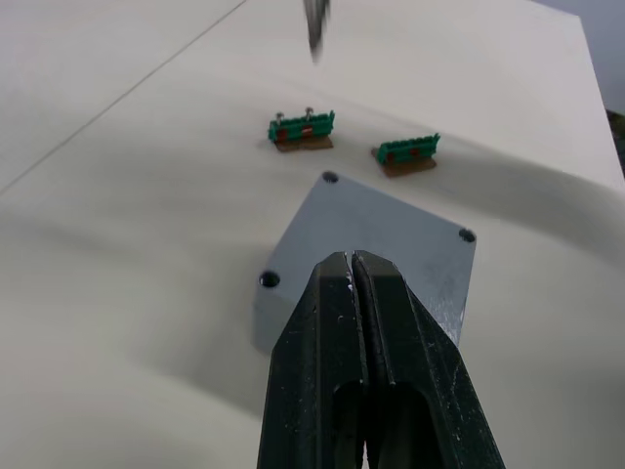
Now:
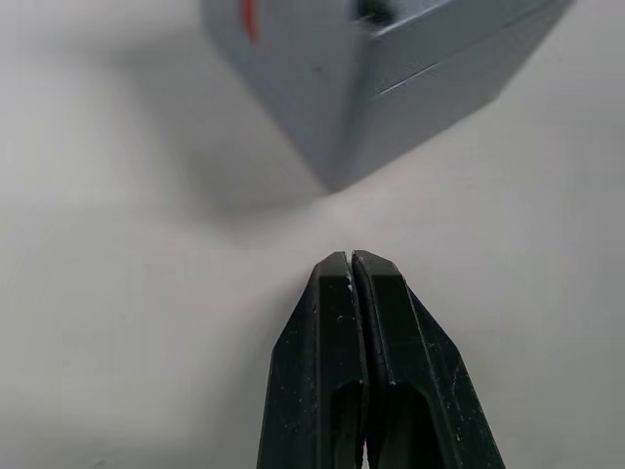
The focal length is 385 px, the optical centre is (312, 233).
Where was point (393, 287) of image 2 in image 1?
on the gripper
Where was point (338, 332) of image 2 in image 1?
on the gripper
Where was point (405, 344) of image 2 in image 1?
on the gripper
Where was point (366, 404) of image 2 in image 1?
on the gripper
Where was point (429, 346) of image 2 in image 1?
on the gripper
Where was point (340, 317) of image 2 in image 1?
on the gripper
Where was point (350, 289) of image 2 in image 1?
on the gripper
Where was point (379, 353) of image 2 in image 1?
on the gripper
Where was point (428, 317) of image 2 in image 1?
on the gripper
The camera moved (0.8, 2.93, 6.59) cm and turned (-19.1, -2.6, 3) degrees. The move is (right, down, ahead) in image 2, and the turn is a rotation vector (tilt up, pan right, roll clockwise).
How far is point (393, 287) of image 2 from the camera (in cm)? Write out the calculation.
In image 1: it moves with the camera, so can't triangulate
Estimated depth ≈ 7.3 cm
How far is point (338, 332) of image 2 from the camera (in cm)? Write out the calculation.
In image 1: it moves with the camera, so can't triangulate
Estimated depth ≈ 6.5 cm
